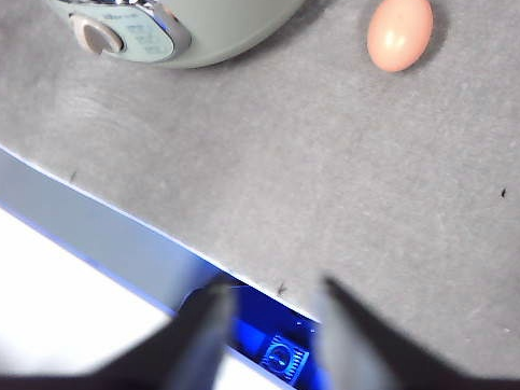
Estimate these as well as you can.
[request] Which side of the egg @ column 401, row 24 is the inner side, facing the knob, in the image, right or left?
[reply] left
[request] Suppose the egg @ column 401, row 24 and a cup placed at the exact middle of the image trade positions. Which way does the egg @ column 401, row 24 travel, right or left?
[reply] left
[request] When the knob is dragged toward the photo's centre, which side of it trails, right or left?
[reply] left
